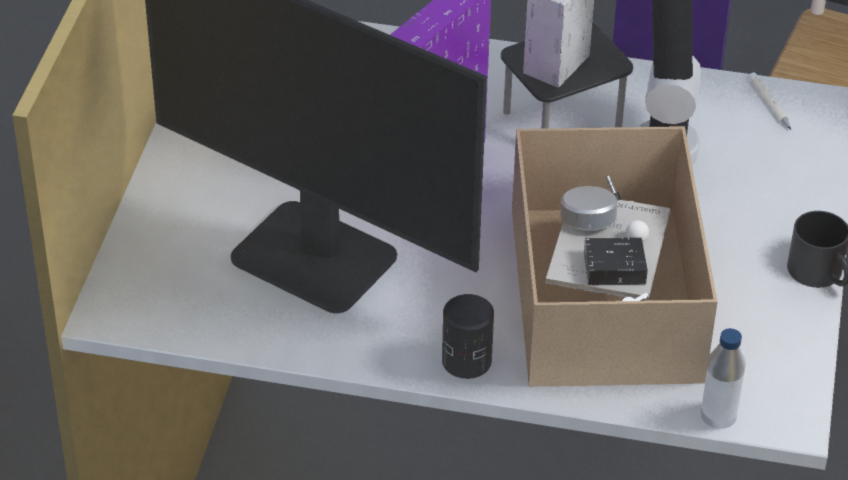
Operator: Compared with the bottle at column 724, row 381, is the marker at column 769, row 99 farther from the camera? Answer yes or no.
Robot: yes
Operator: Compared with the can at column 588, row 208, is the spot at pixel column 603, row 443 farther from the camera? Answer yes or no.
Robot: yes
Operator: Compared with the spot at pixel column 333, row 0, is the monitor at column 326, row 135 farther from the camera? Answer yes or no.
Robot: no
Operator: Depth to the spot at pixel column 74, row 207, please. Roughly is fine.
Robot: Maybe 3.3 m.
